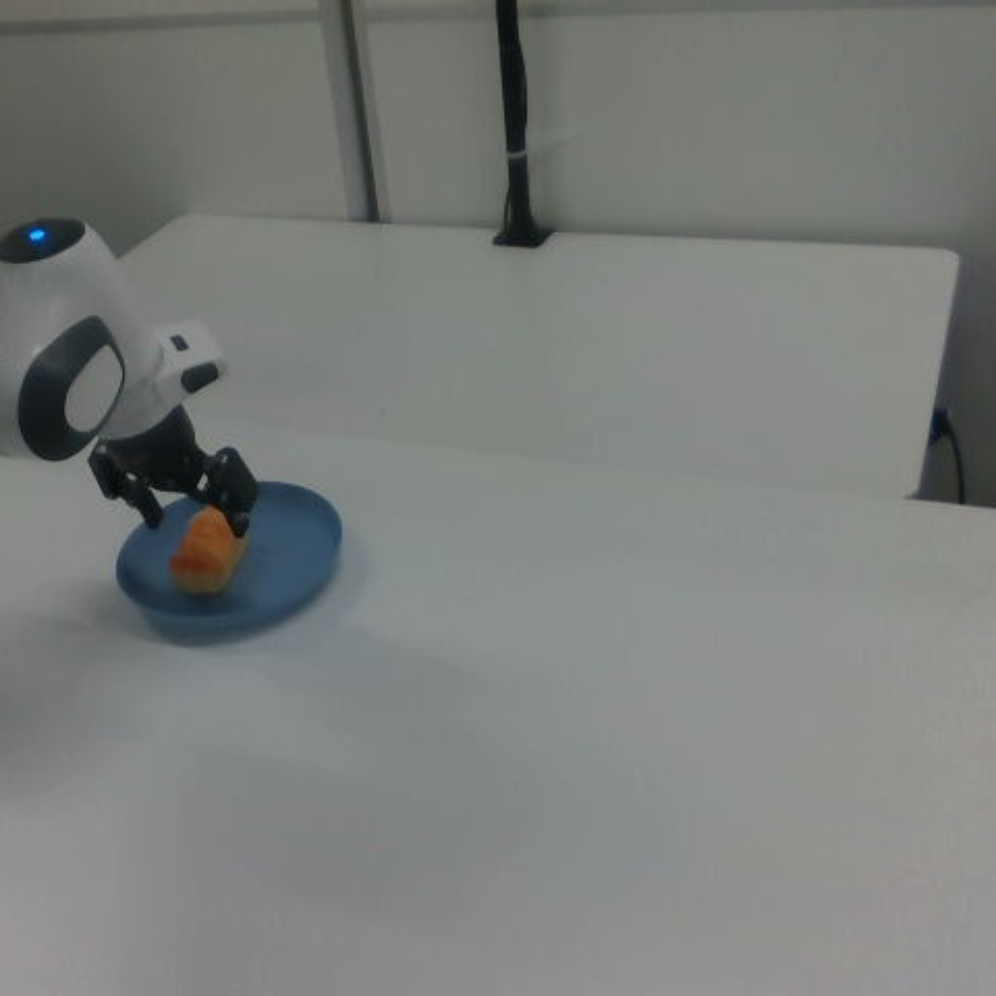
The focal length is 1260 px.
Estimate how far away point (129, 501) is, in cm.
116.4
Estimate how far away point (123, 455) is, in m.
1.06
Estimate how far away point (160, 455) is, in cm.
106.3
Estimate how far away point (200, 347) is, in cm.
104.0
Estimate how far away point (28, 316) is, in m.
0.90
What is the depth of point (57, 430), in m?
0.90
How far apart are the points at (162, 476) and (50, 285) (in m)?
0.25
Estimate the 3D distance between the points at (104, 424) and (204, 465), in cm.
10.8
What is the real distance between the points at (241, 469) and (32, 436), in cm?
24.4
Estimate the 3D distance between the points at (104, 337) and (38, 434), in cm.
9.2
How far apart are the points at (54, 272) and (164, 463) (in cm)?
21.6
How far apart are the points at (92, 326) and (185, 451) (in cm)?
18.1
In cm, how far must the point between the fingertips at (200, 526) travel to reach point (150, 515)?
4.8
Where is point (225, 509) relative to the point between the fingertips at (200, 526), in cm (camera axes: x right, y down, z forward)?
3.1, -1.6, -5.9
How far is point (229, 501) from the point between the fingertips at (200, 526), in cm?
7.3
